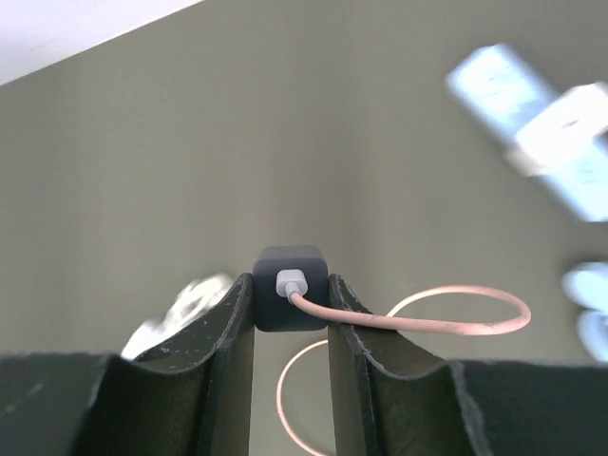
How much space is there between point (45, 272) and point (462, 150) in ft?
2.010

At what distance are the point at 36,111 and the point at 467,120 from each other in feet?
2.083

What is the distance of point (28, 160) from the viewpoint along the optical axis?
0.593 metres

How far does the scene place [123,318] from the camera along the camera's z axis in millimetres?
510

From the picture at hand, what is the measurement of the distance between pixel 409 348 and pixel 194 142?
446 millimetres

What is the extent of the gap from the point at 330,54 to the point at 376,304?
274mm

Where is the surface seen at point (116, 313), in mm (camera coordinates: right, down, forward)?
(-262, 114, 516)

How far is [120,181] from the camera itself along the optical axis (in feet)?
1.697

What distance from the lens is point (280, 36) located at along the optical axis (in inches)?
16.90

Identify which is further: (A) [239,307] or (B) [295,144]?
(B) [295,144]

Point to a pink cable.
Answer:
(428, 320)

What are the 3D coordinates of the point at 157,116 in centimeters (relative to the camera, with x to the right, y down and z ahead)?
(-19.6, -15.4, 49.5)

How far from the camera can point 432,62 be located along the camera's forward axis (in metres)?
0.367

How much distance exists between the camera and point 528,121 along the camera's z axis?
0.313m

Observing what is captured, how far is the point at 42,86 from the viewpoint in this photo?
22.99 inches

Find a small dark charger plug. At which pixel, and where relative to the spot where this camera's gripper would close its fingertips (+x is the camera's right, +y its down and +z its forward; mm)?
[291,313], offset (-1, 10, -15)

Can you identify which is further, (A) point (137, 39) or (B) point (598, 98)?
(A) point (137, 39)

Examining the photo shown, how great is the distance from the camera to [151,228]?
49.4 centimetres

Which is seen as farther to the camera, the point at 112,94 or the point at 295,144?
the point at 112,94
